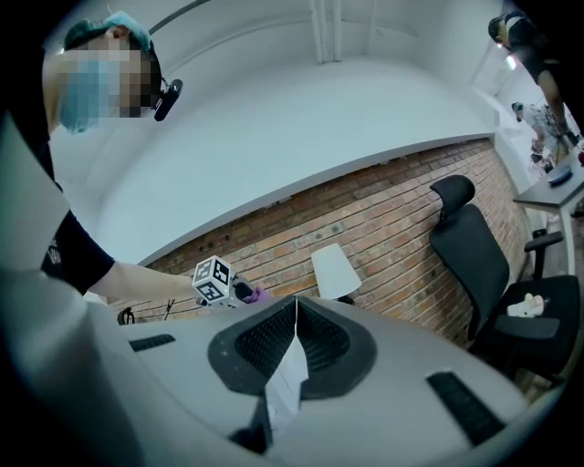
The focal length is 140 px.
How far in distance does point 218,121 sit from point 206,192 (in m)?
0.628

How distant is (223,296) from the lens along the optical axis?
276 mm

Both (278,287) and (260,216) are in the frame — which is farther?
(260,216)

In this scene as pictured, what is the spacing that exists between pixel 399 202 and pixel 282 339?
79.2 cm

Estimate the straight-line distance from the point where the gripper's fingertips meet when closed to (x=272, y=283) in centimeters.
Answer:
55.5

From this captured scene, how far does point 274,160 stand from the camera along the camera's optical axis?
60.4 cm

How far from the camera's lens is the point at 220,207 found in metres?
0.588

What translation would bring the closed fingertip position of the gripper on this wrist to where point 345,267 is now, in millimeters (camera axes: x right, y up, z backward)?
(177, -76, -343)

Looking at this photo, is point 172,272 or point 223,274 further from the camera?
point 172,272

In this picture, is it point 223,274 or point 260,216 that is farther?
point 260,216

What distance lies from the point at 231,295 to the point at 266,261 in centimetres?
32.8

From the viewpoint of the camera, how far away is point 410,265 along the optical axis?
536 mm

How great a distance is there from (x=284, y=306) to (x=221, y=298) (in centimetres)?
27.0

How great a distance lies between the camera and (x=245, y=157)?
63.5 cm

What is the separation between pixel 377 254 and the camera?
0.577 metres

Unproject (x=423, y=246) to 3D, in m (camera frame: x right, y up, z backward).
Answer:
(0.641, -0.083, -0.543)

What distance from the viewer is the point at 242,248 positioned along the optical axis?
676mm

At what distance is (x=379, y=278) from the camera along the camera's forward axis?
0.551m

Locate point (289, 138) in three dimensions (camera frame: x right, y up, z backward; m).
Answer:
(-0.031, 0.467, -0.625)

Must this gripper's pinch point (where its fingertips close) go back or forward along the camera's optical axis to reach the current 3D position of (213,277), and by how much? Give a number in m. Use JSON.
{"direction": "forward", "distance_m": 0.153}

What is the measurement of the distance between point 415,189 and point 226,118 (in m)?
1.307

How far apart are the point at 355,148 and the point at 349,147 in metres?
0.026

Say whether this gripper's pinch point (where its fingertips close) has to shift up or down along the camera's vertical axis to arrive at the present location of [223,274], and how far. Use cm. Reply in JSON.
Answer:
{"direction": "down", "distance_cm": 5.1}

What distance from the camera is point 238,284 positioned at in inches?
14.39

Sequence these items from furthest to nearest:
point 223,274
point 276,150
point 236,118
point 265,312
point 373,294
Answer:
point 236,118 → point 276,150 → point 373,294 → point 223,274 → point 265,312

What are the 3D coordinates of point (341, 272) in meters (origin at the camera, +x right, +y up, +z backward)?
(0.155, -0.142, -0.443)

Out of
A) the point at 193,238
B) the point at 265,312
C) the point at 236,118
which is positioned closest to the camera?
the point at 265,312
